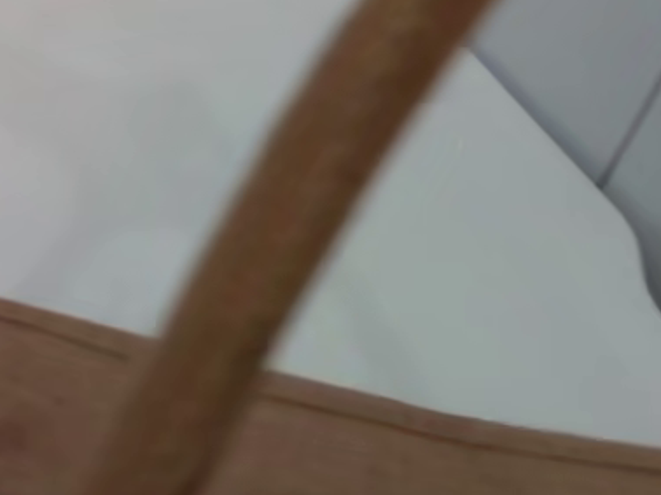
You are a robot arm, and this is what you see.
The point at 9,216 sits 37.0 centimeters from the camera.
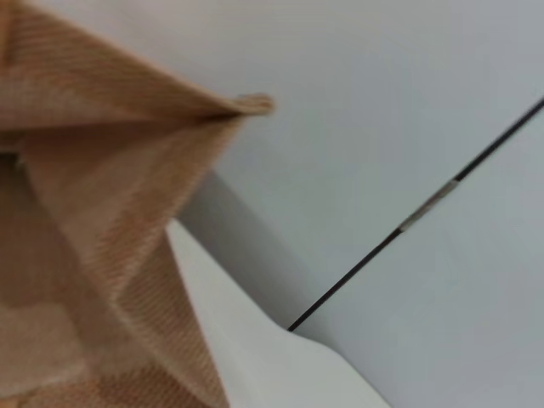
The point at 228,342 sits 32.8 centimeters from the camera.
